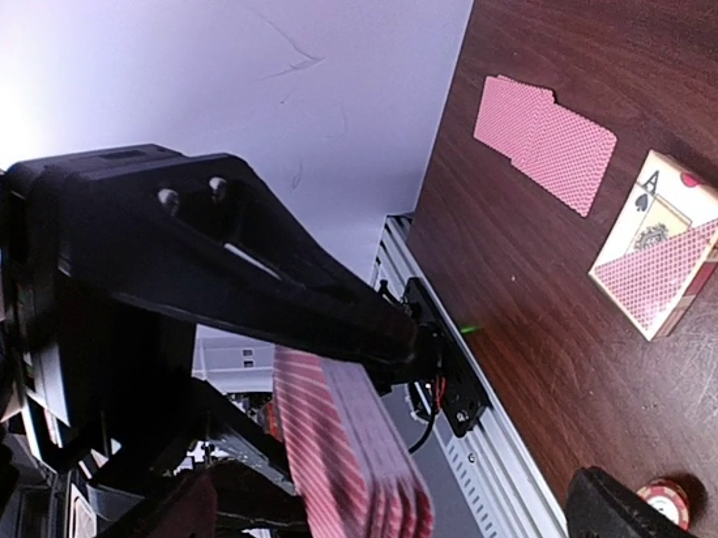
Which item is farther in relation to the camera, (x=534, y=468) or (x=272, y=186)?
(x=272, y=186)

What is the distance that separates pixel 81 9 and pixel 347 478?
1.680 ft

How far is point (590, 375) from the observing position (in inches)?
11.03

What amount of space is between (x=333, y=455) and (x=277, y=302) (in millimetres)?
32

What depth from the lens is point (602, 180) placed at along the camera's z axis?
268 millimetres

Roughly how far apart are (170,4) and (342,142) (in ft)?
0.884

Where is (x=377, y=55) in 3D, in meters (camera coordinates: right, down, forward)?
(0.020, -0.246, 0.470)

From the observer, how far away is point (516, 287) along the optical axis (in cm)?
36.5

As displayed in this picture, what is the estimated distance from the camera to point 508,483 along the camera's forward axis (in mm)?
365

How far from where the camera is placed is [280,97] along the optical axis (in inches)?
19.07

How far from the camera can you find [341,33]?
445 millimetres

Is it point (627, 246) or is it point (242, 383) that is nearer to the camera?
point (627, 246)

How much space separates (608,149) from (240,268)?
0.890ft

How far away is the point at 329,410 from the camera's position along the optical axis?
81mm

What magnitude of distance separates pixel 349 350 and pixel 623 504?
0.216 ft

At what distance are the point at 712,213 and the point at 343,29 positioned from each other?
16.10 inches

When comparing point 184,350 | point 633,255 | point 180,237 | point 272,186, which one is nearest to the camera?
point 180,237

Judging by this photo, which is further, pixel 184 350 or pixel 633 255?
pixel 633 255

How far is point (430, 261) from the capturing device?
1.690 ft

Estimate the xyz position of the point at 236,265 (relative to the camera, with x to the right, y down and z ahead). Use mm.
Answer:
(-24, -1, 86)

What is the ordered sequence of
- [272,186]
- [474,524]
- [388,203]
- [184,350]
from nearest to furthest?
[184,350] → [474,524] → [272,186] → [388,203]

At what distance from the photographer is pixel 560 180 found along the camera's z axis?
307mm

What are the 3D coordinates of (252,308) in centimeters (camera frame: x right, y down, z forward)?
(-2.1, 0.8, 8.6)
